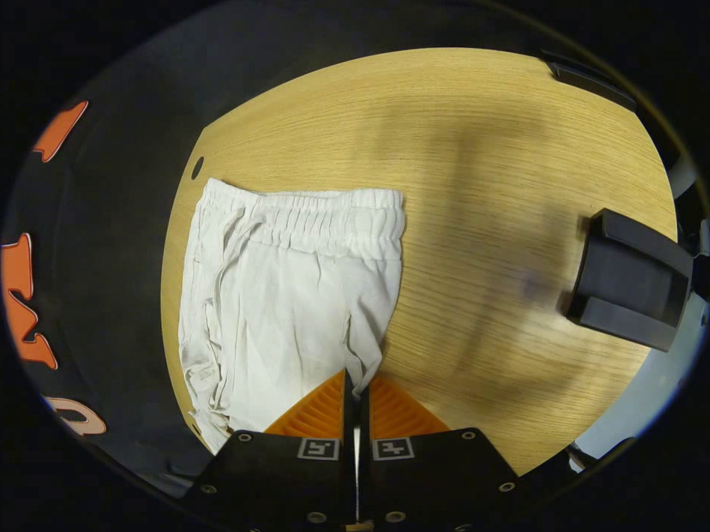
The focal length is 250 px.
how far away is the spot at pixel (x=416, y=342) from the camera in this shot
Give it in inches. 5.1in
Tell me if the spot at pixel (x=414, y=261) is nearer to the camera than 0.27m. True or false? True
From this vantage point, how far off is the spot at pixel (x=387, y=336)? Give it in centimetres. 13.9cm
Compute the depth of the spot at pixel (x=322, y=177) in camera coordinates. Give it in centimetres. 17.7cm
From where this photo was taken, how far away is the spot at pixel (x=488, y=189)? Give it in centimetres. 11.1cm
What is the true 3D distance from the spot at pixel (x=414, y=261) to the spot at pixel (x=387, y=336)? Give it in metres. 0.054m
